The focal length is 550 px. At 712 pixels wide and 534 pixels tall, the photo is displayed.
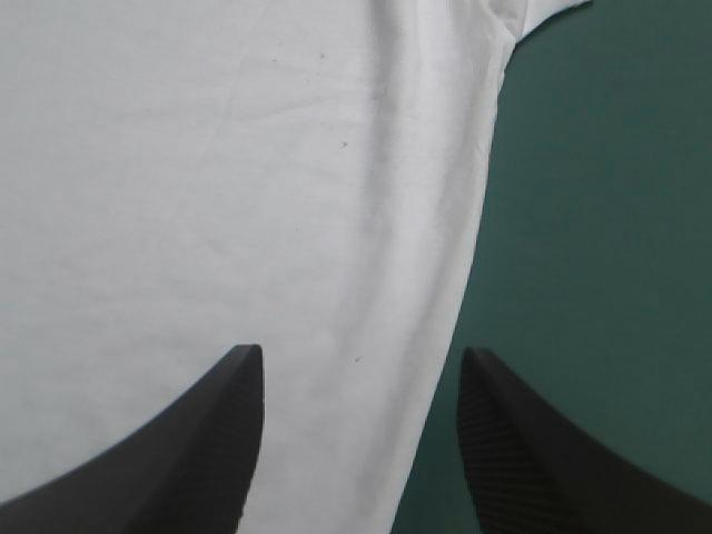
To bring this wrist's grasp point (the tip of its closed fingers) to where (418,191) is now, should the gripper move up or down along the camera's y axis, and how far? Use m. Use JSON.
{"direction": "up", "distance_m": 0.057}

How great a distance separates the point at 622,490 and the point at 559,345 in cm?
19.9

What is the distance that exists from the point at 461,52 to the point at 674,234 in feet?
0.46

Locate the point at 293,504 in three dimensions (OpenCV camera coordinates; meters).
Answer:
(-0.027, 0.117, 0.246)

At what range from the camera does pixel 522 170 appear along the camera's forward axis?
0.28m

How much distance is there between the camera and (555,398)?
0.25 m

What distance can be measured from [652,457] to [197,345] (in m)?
0.21

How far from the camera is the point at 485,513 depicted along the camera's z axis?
0.335 ft

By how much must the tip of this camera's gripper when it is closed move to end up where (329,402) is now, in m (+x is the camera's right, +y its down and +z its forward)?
(-0.013, 0.043, 0.133)

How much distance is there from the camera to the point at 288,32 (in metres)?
0.30

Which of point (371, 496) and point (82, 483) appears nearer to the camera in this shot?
point (82, 483)

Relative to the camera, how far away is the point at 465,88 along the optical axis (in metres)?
0.29

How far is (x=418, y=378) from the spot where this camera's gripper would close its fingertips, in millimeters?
141

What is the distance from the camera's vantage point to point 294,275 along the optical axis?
270mm

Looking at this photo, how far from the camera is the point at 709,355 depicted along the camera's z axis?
0.835 feet

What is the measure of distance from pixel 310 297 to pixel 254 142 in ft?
0.28

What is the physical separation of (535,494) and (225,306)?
21.0 centimetres

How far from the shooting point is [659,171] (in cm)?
27.6

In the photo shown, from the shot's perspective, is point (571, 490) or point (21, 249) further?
point (21, 249)

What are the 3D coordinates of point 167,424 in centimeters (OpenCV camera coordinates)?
(-2.9, 2.8, 8.5)

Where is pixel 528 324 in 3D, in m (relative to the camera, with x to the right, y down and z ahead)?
(0.082, 0.039, 0.261)

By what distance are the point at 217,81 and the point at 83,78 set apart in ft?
0.24

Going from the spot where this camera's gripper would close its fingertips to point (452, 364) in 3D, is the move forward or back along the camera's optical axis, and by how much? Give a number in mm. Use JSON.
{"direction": "forward", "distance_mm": 136}

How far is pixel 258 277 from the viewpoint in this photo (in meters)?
0.27

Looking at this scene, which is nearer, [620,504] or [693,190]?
[620,504]
